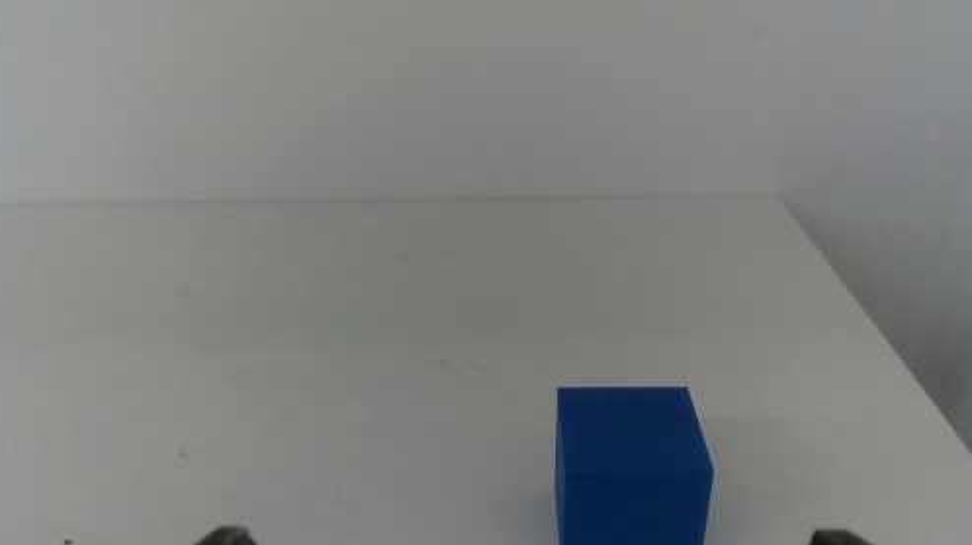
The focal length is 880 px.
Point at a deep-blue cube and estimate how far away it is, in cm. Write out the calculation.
Location: (632, 452)
Edge pixels: (556, 481), (710, 481)
Size in pixels = 710 - 556 = 154 px
Actual size ≈ 5.1 cm
Depth = focal length * actual size / size in pixels = 880 * 5.1 / 154 = 29.1 cm
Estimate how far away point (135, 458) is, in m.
0.388
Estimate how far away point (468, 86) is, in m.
0.602
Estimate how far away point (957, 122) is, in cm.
61.0
